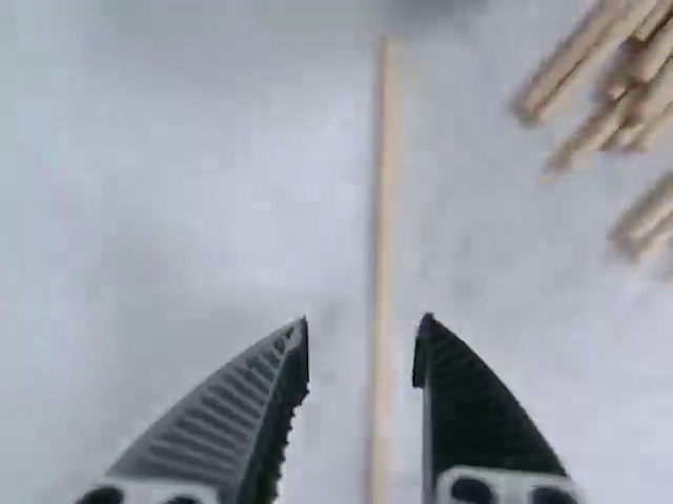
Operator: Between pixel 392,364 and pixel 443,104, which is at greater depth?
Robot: pixel 392,364
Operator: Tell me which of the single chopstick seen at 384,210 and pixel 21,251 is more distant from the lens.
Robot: pixel 21,251
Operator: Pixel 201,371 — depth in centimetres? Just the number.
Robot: 20.7
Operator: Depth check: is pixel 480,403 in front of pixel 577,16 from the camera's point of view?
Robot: yes
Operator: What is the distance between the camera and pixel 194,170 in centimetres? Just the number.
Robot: 18.7
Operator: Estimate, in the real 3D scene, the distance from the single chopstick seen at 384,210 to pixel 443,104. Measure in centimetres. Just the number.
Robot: 4.1
